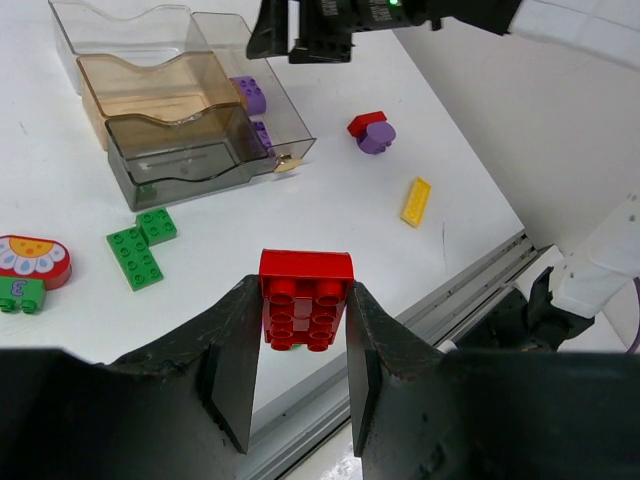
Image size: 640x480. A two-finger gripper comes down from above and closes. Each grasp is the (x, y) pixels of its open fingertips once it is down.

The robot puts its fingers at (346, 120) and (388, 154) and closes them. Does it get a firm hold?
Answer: Yes

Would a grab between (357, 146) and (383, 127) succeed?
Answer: Yes

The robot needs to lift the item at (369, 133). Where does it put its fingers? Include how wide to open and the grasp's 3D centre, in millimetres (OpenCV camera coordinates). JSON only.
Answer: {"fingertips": [[348, 118], [389, 148]], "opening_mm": 87, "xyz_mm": [84, -185, 662]}

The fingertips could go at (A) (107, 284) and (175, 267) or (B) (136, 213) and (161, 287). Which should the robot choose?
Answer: A

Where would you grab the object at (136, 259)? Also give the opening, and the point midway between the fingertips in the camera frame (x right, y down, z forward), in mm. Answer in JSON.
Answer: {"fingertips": [[100, 254], [183, 232]], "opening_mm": 87, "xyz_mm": [-187, -1, 416]}

